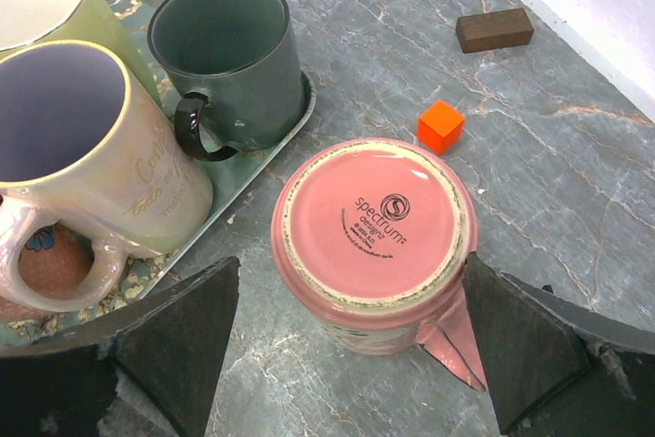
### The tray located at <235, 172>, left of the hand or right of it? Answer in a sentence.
Measured against the claw, the tray located at <235, 172> lies left.

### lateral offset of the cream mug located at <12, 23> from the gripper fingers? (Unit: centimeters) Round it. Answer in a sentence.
The side-to-side move that centers the gripper on the cream mug located at <12, 23> is 19 centimeters to the left.

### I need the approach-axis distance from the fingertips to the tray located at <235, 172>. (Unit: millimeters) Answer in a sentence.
The along-axis distance from the fingertips to the tray located at <235, 172> works out to 138 millimeters.

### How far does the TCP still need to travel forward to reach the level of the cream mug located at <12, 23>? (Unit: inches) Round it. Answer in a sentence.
The forward distance from the fingertips along the gripper's axis to the cream mug located at <12, 23> is 6 inches.

